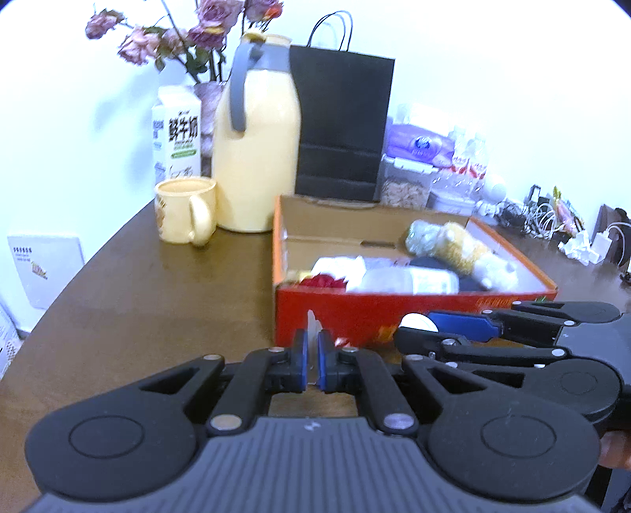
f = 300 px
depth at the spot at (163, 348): 23.2 centimeters
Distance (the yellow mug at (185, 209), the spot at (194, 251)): 5.8 centimeters
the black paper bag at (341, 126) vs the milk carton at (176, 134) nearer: the milk carton
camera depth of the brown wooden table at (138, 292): 29.1 centimeters
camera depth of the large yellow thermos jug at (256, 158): 39.6 centimeters
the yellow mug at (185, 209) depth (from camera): 37.0 centimeters
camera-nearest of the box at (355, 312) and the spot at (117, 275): the box at (355, 312)
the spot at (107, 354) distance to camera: 21.0 centimeters
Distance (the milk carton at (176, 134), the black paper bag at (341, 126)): 30.3 centimeters
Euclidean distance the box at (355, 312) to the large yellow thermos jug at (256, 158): 27.6 centimeters
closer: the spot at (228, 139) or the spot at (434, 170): the spot at (228, 139)
